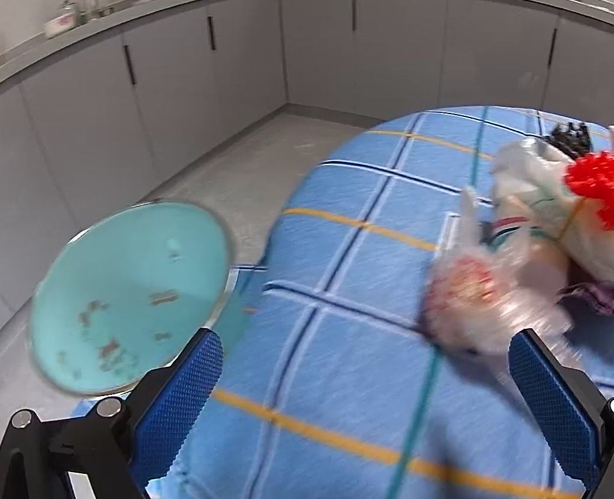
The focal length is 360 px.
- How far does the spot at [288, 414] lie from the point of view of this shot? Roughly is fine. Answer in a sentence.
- In camera coordinates, the spot at [288, 414] has a depth of 18 cm.
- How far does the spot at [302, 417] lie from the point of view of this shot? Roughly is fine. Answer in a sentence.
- In camera coordinates, the spot at [302, 417] has a depth of 18 cm.
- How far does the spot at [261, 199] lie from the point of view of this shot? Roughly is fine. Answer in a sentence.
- In camera coordinates, the spot at [261, 199] has a depth of 138 cm.
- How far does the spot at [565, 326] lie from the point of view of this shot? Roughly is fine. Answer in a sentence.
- In camera coordinates, the spot at [565, 326] has a depth of 15 cm.
